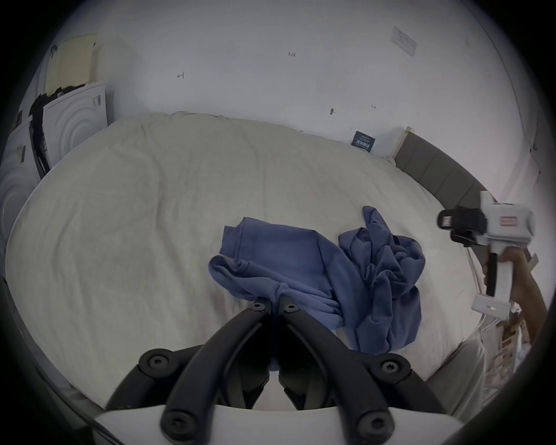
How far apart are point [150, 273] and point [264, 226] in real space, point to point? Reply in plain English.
It comes to 0.177 metres.

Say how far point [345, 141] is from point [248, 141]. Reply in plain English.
Around 0.790 metres.

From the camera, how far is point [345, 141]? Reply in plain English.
Estimated at 0.993 metres.

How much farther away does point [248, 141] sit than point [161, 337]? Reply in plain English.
0.402 metres more distance.

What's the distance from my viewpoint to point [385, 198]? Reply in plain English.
0.477 metres, roughly.

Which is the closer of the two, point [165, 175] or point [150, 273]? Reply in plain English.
Point [150, 273] is closer.

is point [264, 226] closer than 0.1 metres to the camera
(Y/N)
N.

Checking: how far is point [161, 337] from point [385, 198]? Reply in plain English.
It comes to 0.642 metres.

